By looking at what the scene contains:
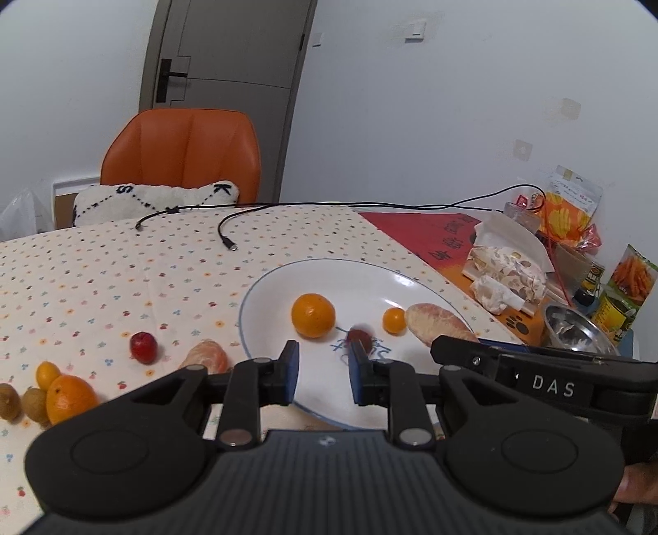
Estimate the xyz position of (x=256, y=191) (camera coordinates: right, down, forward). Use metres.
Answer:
(-0.189, -0.223, 0.782)

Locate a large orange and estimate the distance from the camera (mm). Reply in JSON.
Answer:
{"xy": [313, 315], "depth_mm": 252}

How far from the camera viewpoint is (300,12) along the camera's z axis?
50.70 inches

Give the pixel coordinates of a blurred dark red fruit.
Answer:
(358, 337)

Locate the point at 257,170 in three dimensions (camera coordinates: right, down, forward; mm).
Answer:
(-186, -275, 763)

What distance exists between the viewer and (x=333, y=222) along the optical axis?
54.2cm

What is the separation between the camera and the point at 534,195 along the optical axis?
2.258ft

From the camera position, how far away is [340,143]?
1351 millimetres

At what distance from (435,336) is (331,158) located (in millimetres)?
1367

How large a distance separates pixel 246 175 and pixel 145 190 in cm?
28.0

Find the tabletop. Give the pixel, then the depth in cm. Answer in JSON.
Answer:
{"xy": [123, 280], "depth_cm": 28.5}

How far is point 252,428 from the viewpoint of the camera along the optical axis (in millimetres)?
64

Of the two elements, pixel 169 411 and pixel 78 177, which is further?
pixel 78 177

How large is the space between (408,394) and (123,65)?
1.73m

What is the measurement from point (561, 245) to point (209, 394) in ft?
2.02

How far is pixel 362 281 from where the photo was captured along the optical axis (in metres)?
0.33

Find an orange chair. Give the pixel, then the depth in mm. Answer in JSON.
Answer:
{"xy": [180, 152], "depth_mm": 775}

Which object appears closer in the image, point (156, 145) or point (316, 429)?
point (316, 429)

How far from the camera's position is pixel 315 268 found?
0.32 metres

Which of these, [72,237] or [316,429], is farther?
[72,237]

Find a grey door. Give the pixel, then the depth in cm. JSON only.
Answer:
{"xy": [230, 57], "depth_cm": 126.9}

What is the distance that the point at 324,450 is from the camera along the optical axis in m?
0.06

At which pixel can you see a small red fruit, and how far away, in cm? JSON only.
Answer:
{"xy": [143, 346], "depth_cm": 20.2}
